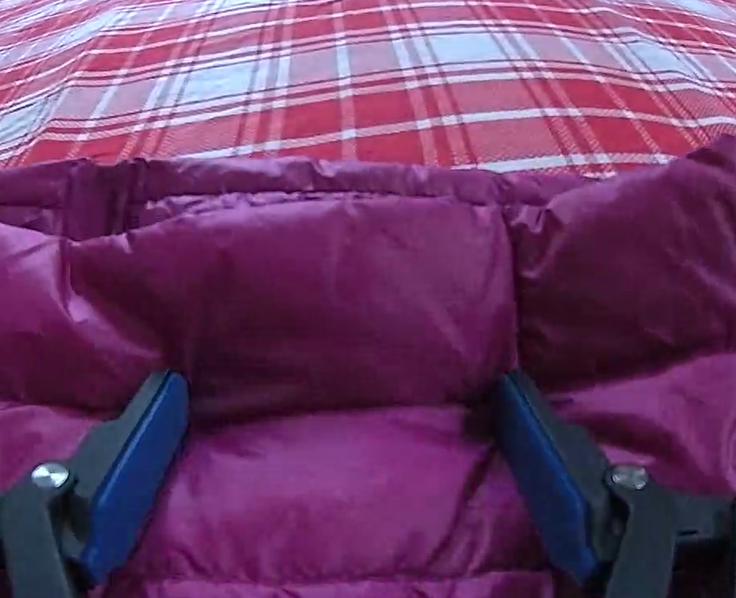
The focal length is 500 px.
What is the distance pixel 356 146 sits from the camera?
232 mm

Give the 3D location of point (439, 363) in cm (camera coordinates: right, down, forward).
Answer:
(1.6, 1.5, 11.1)

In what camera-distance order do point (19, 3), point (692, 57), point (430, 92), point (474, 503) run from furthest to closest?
point (19, 3) > point (692, 57) > point (430, 92) > point (474, 503)

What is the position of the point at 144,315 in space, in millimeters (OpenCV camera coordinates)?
(-53, 5, 109)

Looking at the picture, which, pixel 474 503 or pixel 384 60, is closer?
pixel 474 503

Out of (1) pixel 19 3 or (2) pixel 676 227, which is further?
(1) pixel 19 3

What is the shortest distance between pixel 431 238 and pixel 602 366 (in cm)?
5.3

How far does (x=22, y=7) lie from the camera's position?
1.650ft

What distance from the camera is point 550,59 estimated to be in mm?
281

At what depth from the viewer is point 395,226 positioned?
0.11m

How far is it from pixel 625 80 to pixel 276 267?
28.1 centimetres

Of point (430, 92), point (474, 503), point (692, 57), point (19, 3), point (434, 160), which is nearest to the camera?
point (474, 503)

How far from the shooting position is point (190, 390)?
0.363ft

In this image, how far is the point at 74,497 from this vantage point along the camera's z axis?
0.215 feet

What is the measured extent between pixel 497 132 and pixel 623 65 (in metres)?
0.15

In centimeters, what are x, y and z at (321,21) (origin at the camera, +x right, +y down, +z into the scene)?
(-3.3, -20.9, 33.2)

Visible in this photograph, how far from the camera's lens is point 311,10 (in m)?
0.35

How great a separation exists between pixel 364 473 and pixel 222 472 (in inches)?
1.18

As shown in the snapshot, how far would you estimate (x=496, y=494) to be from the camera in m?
0.10

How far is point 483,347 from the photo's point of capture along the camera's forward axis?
0.369 ft

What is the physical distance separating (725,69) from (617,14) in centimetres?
11.0

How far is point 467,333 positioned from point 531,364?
0.02 metres
